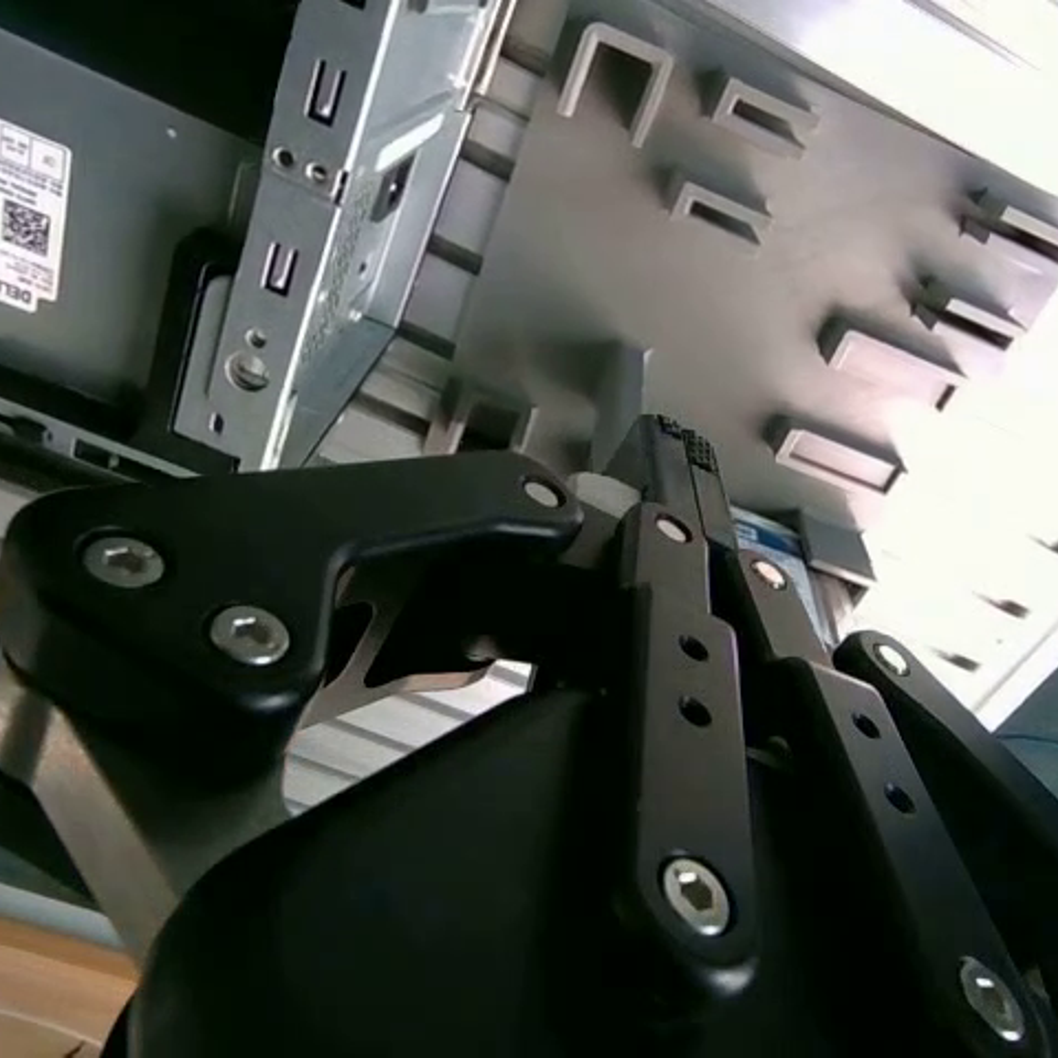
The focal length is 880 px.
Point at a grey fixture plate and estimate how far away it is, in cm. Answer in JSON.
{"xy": [594, 274], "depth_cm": 35.1}
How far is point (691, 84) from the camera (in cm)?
31.2
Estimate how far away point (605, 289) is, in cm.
35.4
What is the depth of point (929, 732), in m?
0.109
